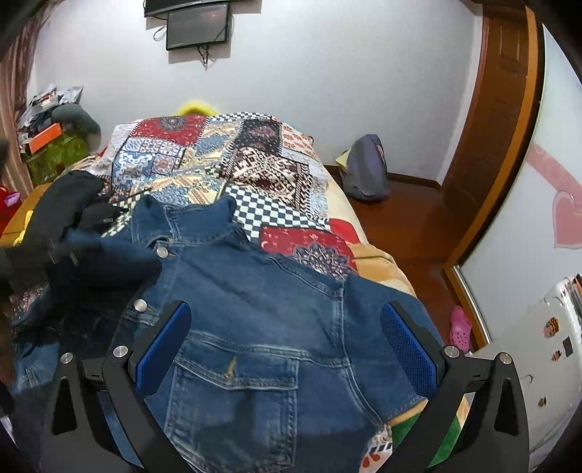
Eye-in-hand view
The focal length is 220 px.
The picture puts the spot at pixel (195, 326) at a depth of 22.6 cm.
The picture puts the spot at pixel (437, 172) at a depth of 167.8 cm.
The picture puts the spot at pixel (340, 152) at a depth of 155.8 cm.
The picture puts the spot at pixel (156, 290) at a depth of 24.7 cm.
The picture puts the spot at pixel (109, 118) at a depth of 111.3 cm.
